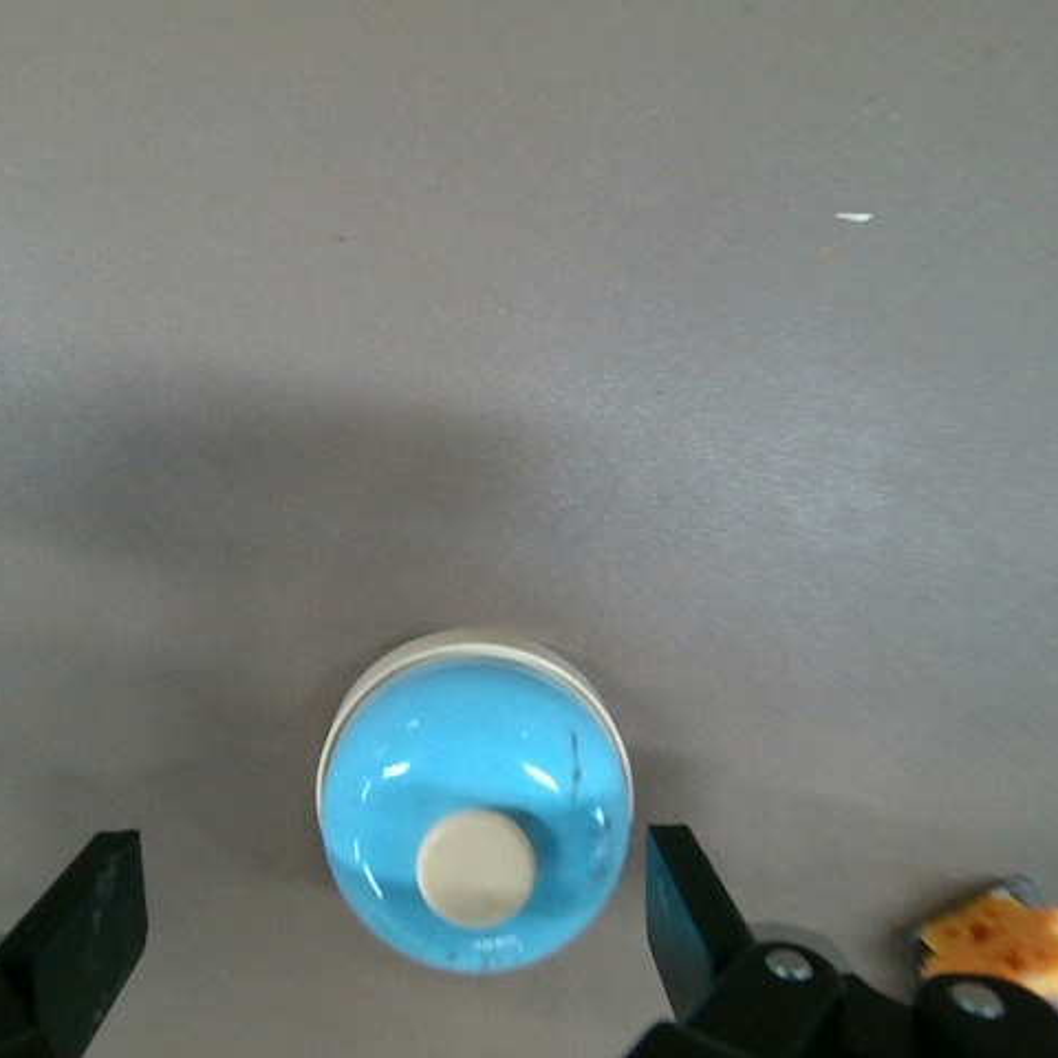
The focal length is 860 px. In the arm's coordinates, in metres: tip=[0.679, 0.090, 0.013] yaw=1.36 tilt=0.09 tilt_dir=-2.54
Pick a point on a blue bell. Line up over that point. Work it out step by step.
Blue bell: at (472, 799)
Where the gripper would land: (394, 842)
Error right in the image ≈ 0.015 m
Error up in the image ≈ 0.015 m
Image right, in the arm's axes = (cos(yaw), sin(yaw)) = (cos(1.36), sin(1.36)) = (0.209, 0.978)
Image up, in the arm's axes = (-sin(yaw), cos(yaw)) = (-0.978, 0.209)
Move = error right × image right + error up × image up = 0.015 × (0.209, 0.978) + 0.015 × (-0.978, 0.209) = (-0.012, 0.018) m
Target = tip + move = (0.679, 0.090) + (-0.012, 0.018) = (0.667, 0.108) m
Length of the move = √((-0.012)² + 0.018²) = 0.022 m
Lined up to begin with (within 0.02 m)? 0.022 ≥ 0.02, so no
